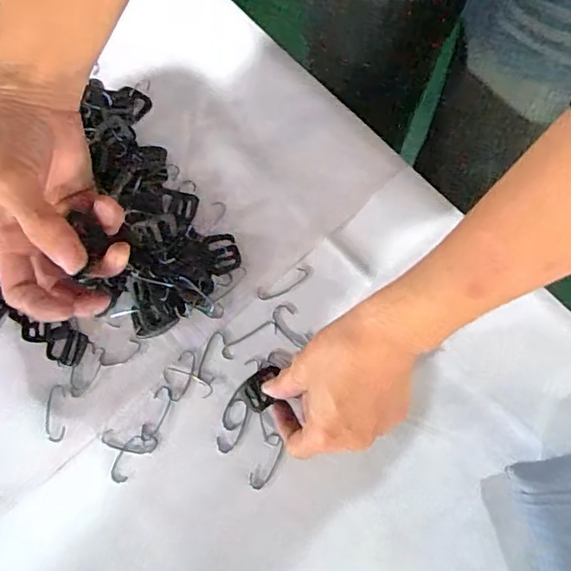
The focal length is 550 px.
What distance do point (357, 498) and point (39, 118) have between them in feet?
1.00

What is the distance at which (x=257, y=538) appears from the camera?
365mm

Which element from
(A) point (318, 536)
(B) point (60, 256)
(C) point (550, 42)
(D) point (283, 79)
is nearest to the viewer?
(B) point (60, 256)

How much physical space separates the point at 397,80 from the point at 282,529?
0.54 meters

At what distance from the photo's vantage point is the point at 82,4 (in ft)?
0.93

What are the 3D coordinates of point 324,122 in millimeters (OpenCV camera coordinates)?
(33, -136, 457)

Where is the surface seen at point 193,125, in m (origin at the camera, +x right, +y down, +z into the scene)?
(-0.076, -0.132, 0.451)

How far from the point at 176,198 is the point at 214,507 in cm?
23.1

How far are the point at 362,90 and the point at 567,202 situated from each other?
48.7cm

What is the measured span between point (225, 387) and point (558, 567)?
24.2cm

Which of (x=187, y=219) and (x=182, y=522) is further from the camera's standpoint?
(x=187, y=219)

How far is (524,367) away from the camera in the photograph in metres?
0.39

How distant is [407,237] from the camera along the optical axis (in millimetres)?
420

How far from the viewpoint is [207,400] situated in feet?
1.29

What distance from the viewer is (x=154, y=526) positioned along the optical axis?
14.61 inches

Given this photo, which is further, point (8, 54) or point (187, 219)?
point (187, 219)

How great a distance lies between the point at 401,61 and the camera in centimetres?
66.6

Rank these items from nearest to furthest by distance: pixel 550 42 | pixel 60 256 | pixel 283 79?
pixel 60 256
pixel 550 42
pixel 283 79

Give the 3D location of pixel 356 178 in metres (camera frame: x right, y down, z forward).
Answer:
(0.057, -0.085, 0.437)

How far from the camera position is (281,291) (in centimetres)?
41.3

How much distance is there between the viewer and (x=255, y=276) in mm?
416

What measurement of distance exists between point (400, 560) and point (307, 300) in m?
0.18

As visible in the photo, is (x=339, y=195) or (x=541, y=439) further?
(x=339, y=195)
